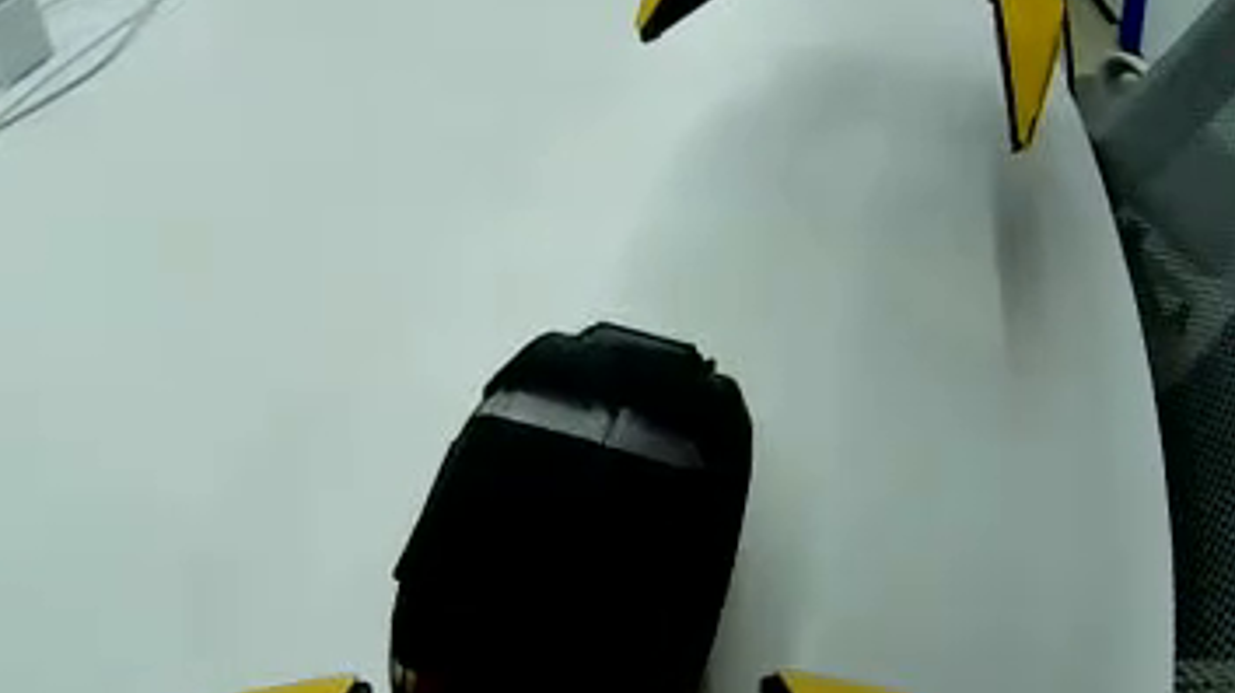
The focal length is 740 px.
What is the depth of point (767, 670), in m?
0.158
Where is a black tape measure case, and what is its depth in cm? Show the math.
Location: (561, 575)
Edge pixels: (419, 523), (714, 622)
Apparent size = sqrt((714 - 419)^2 + (622 - 523)^2) = 311 px
Real size: about 4.1 cm
Depth = focal length * real size / apparent size = 740 * 4.1 / 311 = 9.8 cm
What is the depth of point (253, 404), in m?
0.202
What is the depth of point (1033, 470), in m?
0.193
